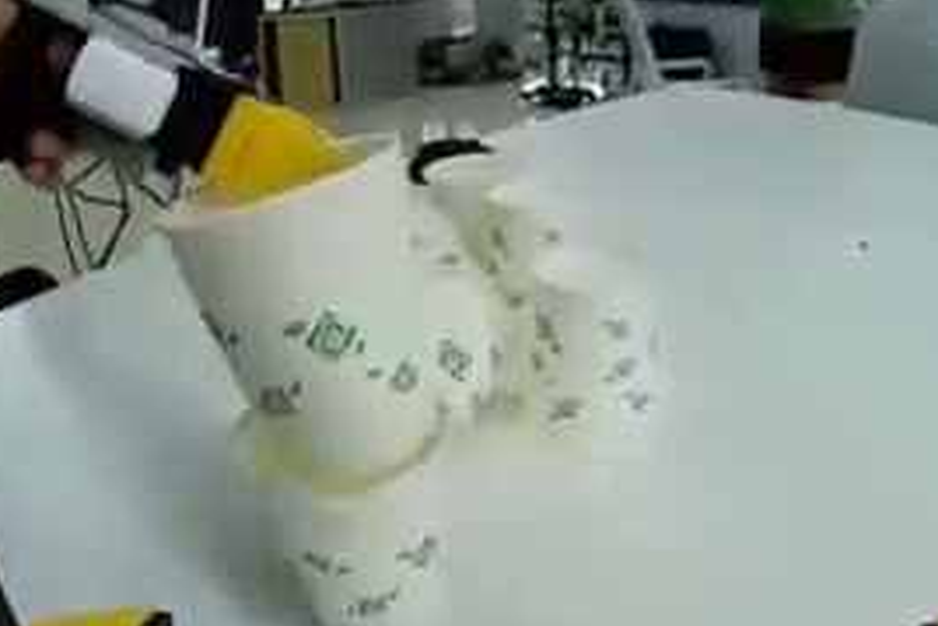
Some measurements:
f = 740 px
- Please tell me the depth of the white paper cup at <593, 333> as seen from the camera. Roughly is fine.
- It's 13 inches away.
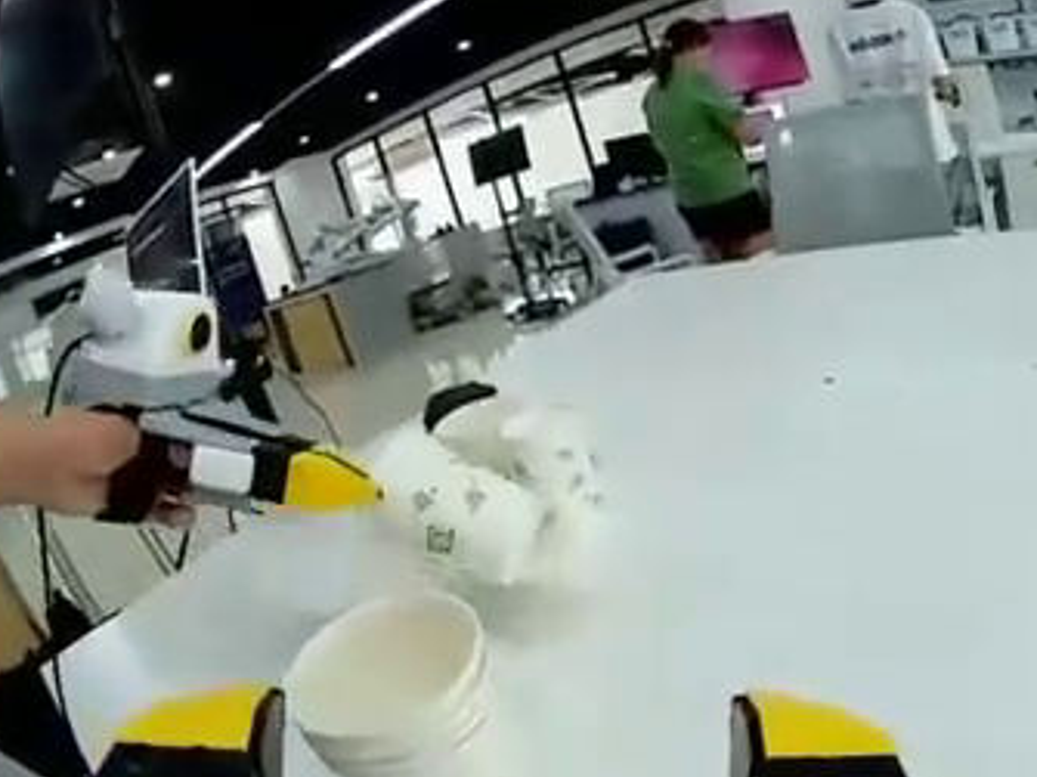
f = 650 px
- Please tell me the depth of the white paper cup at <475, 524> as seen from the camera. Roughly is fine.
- It's 13 inches away.
